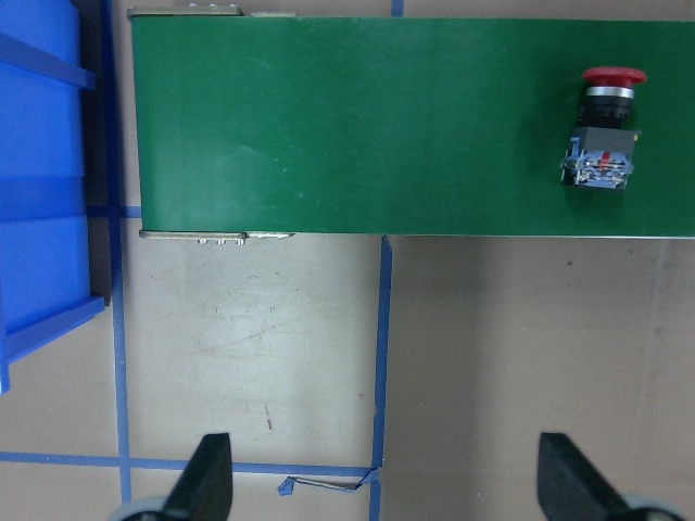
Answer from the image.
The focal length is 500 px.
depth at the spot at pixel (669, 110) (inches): 14.1
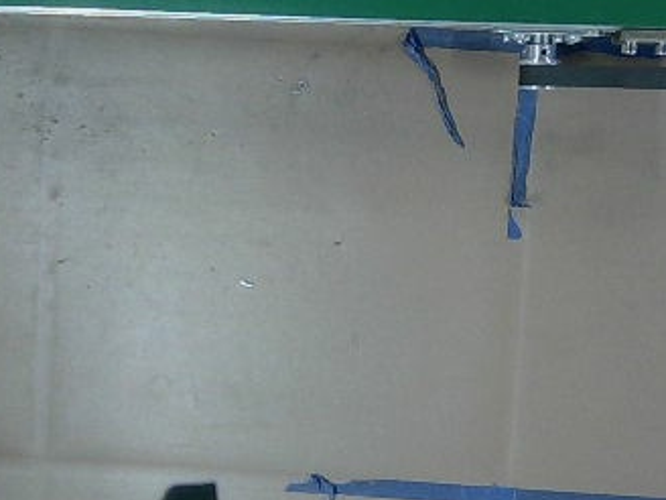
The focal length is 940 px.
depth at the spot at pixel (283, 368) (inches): 20.3
